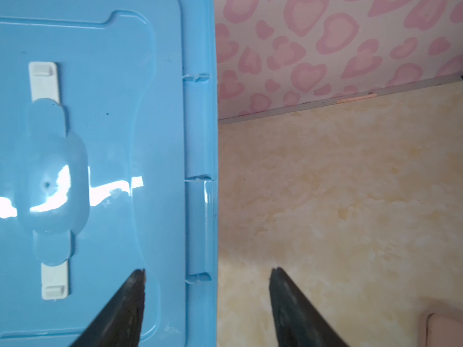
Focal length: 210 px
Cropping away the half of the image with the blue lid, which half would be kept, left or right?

right

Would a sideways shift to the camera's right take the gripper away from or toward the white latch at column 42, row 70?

away from

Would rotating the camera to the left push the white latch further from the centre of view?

no

